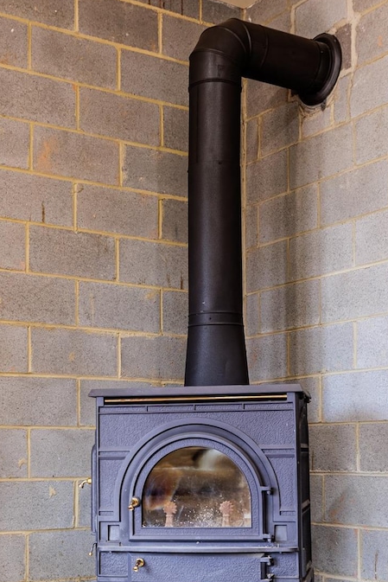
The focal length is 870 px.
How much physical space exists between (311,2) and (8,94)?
1299 millimetres

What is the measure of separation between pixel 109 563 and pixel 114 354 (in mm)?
932

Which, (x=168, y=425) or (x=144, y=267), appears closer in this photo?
(x=168, y=425)

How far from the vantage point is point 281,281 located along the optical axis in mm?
3649

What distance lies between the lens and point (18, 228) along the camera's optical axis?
3299mm

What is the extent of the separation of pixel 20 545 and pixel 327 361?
1.34 m

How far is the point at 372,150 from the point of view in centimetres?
328

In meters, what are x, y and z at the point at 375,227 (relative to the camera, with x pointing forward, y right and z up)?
(3.23, 0.67, 0.24)

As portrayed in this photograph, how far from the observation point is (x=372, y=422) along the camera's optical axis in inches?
124

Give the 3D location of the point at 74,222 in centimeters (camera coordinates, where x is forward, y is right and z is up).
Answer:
(344, -47, 27)

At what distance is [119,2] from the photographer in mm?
3643

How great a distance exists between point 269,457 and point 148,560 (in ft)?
1.67

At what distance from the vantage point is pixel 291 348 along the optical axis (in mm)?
3559

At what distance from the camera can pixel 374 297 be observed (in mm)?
3207

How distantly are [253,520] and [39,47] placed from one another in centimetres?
197

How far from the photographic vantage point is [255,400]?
2755mm

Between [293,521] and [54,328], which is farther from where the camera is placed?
[54,328]

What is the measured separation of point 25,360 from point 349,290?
125 cm

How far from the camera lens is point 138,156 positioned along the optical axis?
11.9 feet

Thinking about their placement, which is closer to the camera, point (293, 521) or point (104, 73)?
point (293, 521)

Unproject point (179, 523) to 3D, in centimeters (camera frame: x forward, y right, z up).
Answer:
(277, -5, -74)
